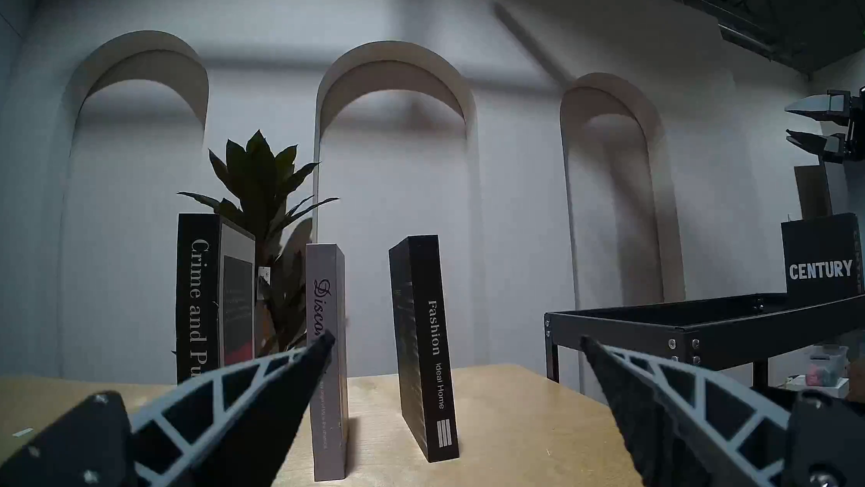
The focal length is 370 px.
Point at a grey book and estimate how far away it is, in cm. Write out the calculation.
Pixel: (323, 258)
Opposite edges: (323, 244), (330, 480)
Span in pixels = sqrt((330 - 323)**2 + (480 - 244)**2) = 236 px
Actual span ~ 23.8 cm
Depth = focal length * actual span / span in pixels = 370 * 23.8 / 236 = 37.3 cm
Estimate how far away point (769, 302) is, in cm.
88.6
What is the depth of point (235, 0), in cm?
164.0
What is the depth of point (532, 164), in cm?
197.7
